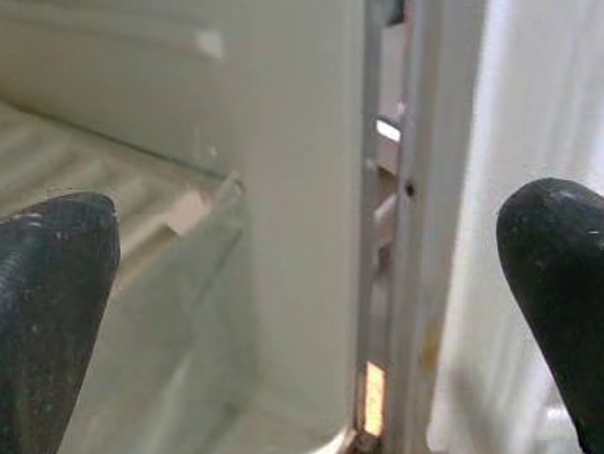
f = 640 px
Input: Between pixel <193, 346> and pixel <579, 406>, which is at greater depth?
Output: Pixel <193, 346>
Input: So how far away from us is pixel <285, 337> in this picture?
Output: 0.480 meters
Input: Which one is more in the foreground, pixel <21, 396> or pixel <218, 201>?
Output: Pixel <21, 396>
